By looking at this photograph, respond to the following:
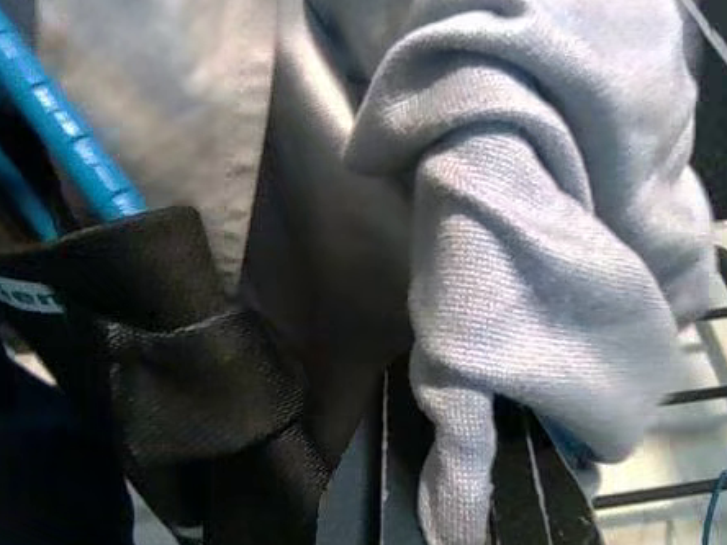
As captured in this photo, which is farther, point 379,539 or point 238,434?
point 238,434

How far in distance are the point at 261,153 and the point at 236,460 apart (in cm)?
5.8

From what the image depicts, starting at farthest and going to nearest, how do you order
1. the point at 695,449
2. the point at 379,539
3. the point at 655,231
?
the point at 695,449 → the point at 655,231 → the point at 379,539

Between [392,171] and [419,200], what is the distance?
0.046 feet

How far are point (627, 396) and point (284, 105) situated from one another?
7.6 centimetres

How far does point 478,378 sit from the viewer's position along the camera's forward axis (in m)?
0.070

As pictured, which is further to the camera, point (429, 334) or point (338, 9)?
point (338, 9)

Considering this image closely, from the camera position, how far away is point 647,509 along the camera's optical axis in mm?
832

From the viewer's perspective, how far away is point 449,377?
7.0 cm

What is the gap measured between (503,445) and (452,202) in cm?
3.0

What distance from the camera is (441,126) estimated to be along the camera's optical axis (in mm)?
81

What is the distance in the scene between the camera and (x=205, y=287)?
0.403 ft

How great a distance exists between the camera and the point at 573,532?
70 mm

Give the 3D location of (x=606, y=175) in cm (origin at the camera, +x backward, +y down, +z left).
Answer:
(-9.4, -1.4, -3.5)

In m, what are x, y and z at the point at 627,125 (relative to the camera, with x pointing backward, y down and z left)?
(-0.093, -0.021, -0.037)

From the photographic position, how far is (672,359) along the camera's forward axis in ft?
0.283

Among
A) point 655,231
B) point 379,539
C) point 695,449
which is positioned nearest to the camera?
point 379,539

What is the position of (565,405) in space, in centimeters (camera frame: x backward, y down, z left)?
(-7.6, 1.6, -2.4)

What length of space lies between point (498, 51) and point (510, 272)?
0.029 m

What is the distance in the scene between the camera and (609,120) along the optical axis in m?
0.090

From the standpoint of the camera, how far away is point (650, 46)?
101 mm

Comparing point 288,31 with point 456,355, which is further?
point 288,31
